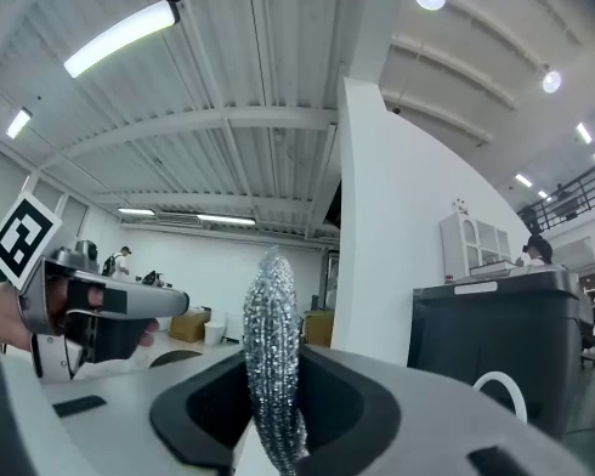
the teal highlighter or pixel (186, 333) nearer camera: not in frame
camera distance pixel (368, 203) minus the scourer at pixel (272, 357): 64.1 centimetres
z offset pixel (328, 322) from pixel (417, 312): 103.3 centimetres
